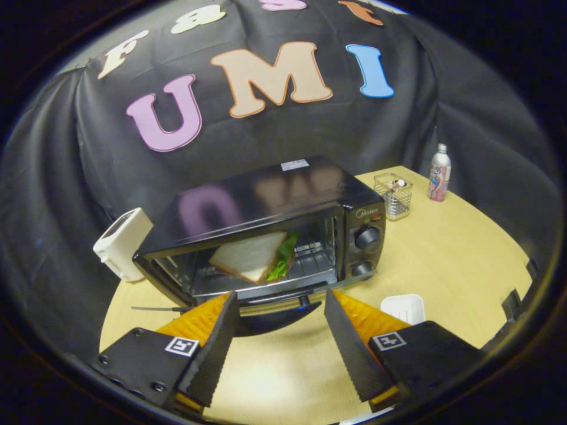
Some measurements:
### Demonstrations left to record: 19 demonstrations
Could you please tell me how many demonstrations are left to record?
There are 19 demonstrations left to record.

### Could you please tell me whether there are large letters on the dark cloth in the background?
Yes, there are.

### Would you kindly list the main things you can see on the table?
Toaster oven, white appliance, wire basket, pink and white bottle, white dish.

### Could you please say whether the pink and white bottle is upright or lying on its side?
The bottle is standing upright.

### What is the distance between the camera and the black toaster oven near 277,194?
25.5 centimeters

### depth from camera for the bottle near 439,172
41.5 centimeters

